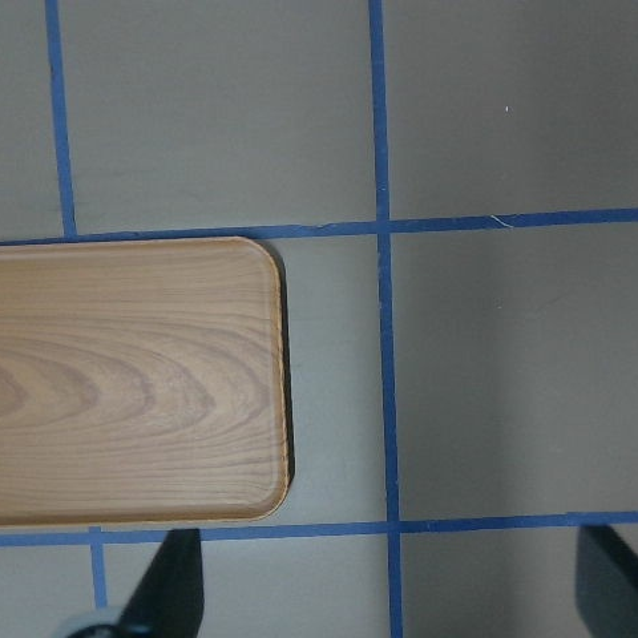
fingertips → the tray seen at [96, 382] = 388 mm.
